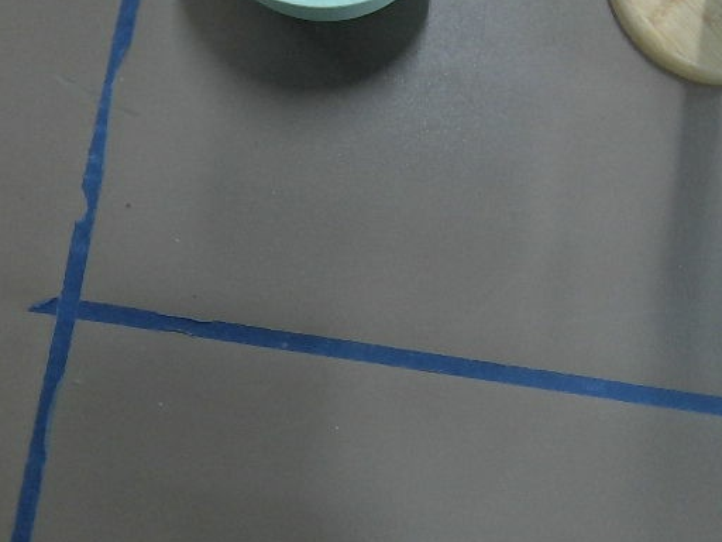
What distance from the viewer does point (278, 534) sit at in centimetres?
34.0

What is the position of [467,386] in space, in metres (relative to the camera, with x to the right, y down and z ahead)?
(0.057, 0.061, 0.345)

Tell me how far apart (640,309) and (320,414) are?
182 millimetres

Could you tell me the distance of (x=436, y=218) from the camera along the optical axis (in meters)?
0.351

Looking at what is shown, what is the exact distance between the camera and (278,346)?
1.136 ft

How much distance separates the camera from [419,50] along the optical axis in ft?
1.170

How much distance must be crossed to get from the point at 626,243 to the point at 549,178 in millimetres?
55

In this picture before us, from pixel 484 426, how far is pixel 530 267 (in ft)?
0.292

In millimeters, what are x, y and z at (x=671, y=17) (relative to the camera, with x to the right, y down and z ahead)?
(172, -140, 352)

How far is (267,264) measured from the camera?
0.349 meters

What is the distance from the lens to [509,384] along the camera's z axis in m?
0.345

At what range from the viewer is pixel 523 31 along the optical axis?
0.358 m

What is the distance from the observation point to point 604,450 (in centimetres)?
34.3

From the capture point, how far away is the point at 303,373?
345 millimetres

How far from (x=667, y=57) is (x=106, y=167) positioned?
12.18 inches

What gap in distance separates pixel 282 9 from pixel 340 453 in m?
0.227

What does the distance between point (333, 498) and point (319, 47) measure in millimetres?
241

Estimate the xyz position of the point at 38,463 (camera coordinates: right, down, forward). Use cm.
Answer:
(-16.4, 9.9, 34.2)
